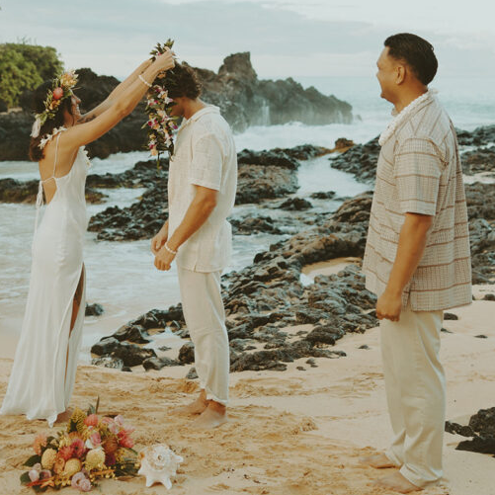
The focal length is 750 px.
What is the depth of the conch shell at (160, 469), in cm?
342.6
